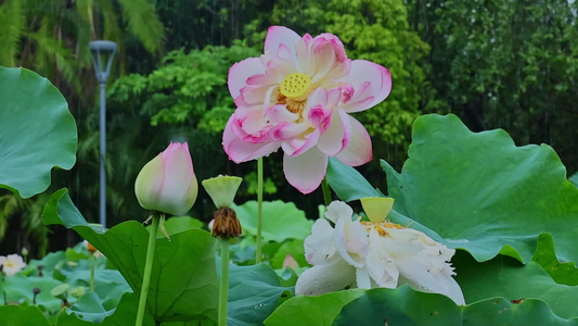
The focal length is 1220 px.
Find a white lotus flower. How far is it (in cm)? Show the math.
Location: (373, 255)
Edges: (306, 247), (451, 268)
Apparent span = sqrt((451 - 306)^2 + (268 - 247)^2) = 147 px
Real span ≈ 17.4 cm
Distance from the camera = focal length * real span / apparent span = 1220 * 17.4 / 147 = 144.4 cm
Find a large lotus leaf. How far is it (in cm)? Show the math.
Location: (169, 265)
Edges: (48, 202), (217, 298)
Apparent span = sqrt((217 - 48)^2 + (298 - 202)^2) = 194 px
Real span ≈ 25.3 cm
Distance from the camera = focal length * real span / apparent span = 1220 * 25.3 / 194 = 159.1 cm
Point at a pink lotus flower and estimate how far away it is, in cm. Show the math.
Location: (304, 104)
Edges: (223, 133), (388, 76)
Apparent span = sqrt((388 - 223)^2 + (133 - 76)^2) = 175 px
Real span ≈ 22.7 cm
Distance from the camera = focal length * real span / apparent span = 1220 * 22.7 / 175 = 158.3 cm
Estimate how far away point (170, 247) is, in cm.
157.4
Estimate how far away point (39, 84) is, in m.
1.906
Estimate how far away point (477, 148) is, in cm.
198.1
